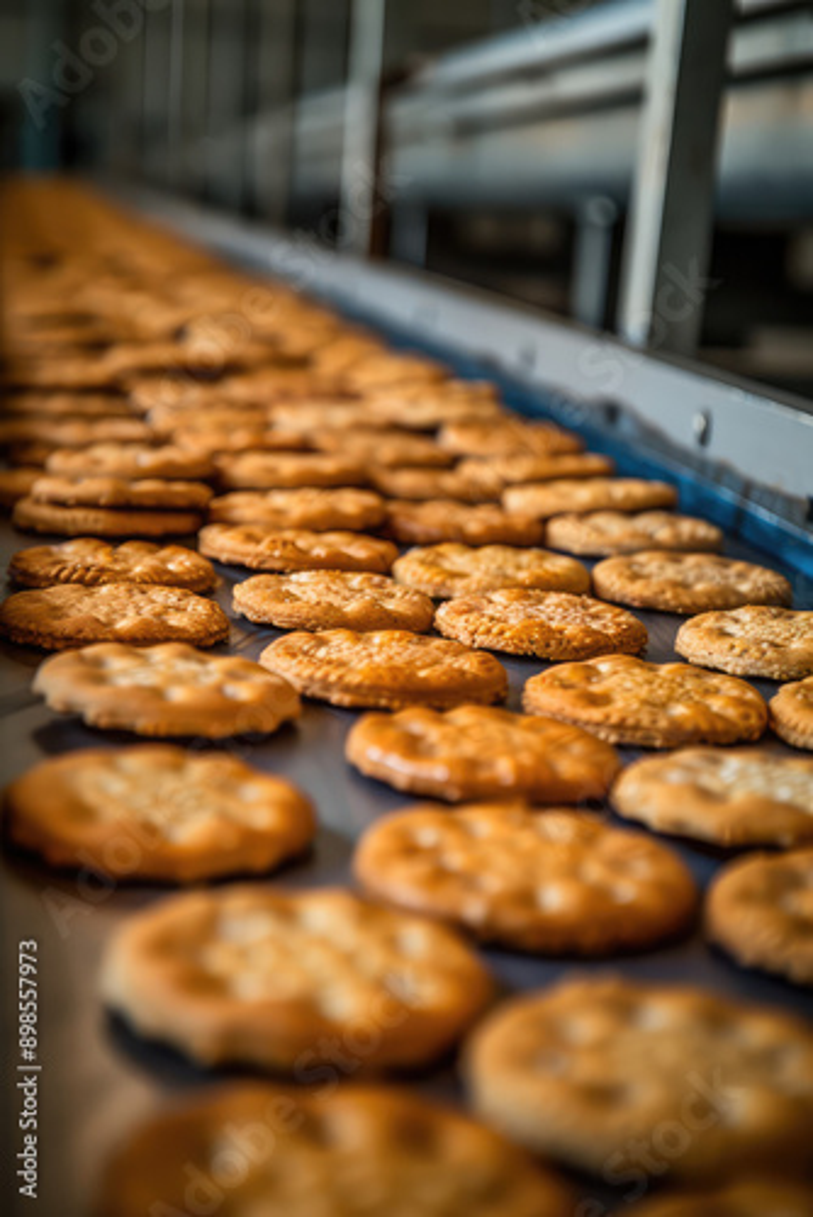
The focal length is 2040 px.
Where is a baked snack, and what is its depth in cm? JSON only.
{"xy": [293, 977], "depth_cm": 30.8}
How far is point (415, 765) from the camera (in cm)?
38.8
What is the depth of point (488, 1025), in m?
0.303
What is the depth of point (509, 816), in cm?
36.6
